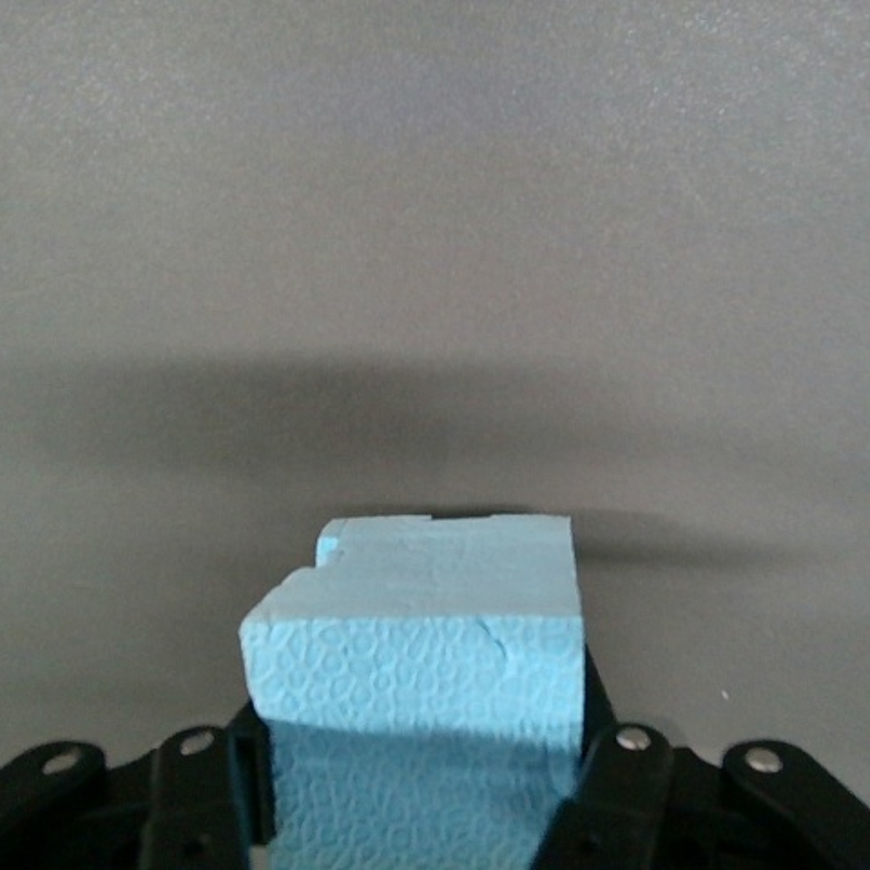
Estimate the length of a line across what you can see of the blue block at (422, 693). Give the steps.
Real span ≈ 5.6 cm
Edge pixels: (251, 693), (582, 693)
Span in the image = 582 - 251 = 331 px
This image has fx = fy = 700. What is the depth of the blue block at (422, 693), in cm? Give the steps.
Depth = focal length · real span / span in the image = 700 · 5.6 / 331 = 11.8 cm
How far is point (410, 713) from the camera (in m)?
0.117
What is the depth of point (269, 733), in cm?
12.8
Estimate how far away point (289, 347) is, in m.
0.182
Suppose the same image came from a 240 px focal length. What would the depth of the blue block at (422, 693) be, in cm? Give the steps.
Depth = focal length · real span / span in the image = 240 · 5.6 / 331 = 4.1 cm
